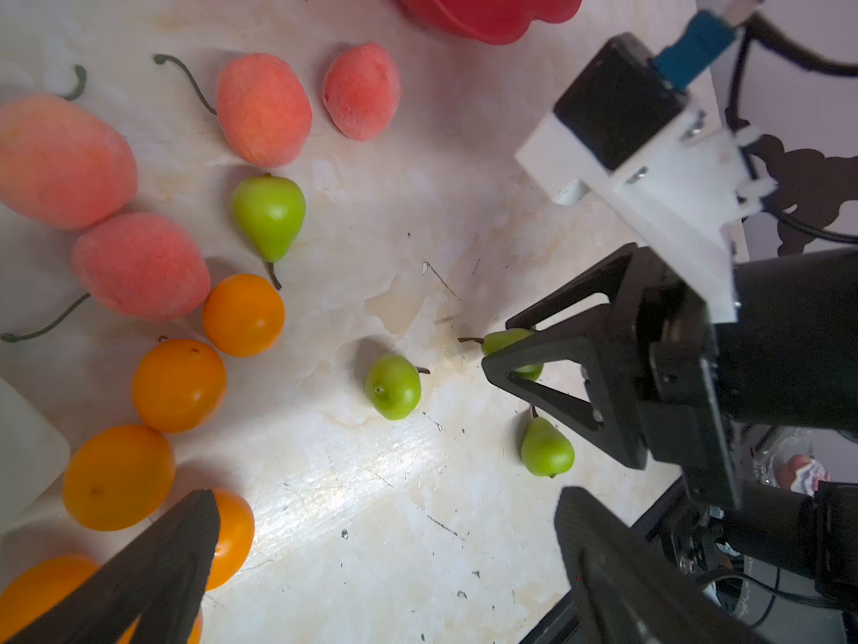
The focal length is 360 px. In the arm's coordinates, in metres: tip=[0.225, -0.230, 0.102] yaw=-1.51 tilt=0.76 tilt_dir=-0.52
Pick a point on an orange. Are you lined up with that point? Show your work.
Orange: pixel (179, 383)
Where the gripper would land if lowered vertically: (290, 444)
Gap right in the picture: about -0.049 m
Gap up in the picture: about 0.030 m
Picture right, in the arm's axes = (cos(yaw), sin(yaw)) = (cos(-1.51), sin(-1.51)) = (0.061, -0.998)
Picture up, in the arm's axes = (-sin(yaw), cos(yaw)) = (0.998, 0.061)
Move = gap right * picture right + gap up * picture up = -0.049 * (0.061, -0.998) + 0.030 * (0.998, 0.061) = (0.027, 0.051) m
New position = tip + move = (0.225, -0.230) + (0.027, 0.051) = (0.252, -0.179) m
Distance to move = sqrt(0.027^2 + 0.051^2) = 0.058 m
Lined up (within 0.02 m)? 0.058 >= 0.02, so no
